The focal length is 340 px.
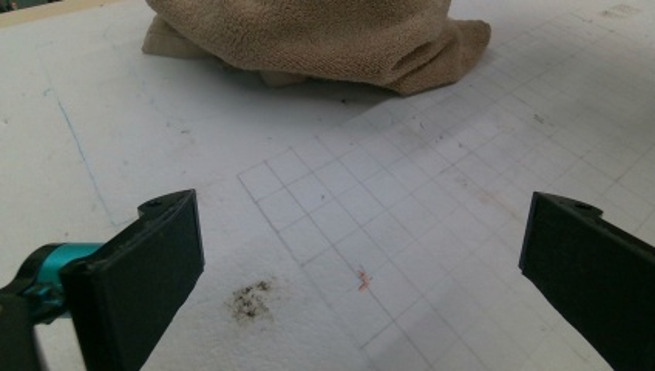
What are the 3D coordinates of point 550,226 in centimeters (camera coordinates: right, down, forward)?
(5.6, 1.0, 8.4)

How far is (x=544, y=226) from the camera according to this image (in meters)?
0.086

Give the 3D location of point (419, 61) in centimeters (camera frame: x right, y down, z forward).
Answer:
(6.7, -9.1, 24.3)

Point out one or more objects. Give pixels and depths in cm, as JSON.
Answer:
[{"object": "towel", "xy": [325, 39], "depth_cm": 22.4}]

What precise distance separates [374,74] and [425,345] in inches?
6.58

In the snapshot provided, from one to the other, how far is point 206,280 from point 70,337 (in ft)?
0.192

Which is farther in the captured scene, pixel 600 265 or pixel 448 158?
pixel 448 158

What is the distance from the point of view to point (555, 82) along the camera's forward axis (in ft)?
0.931

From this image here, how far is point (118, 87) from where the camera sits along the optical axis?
249mm

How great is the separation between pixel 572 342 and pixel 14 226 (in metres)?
0.285

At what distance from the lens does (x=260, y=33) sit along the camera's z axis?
0.700ft

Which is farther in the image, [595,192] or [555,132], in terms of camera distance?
[555,132]

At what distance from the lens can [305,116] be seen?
0.239 metres

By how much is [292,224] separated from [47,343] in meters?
0.118

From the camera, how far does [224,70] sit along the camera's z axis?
26.8 cm

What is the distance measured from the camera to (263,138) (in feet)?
0.736

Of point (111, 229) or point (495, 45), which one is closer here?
point (111, 229)

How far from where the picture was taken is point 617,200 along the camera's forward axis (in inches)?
8.25
